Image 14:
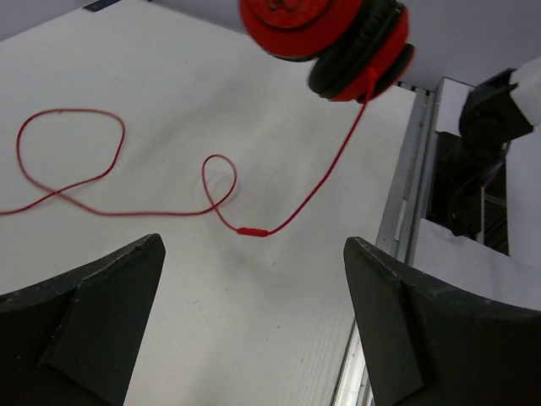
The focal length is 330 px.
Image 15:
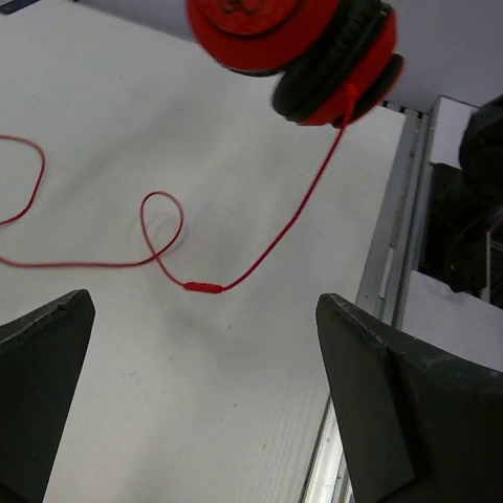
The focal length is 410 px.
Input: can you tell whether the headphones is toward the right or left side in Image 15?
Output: right
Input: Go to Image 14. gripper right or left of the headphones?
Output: left
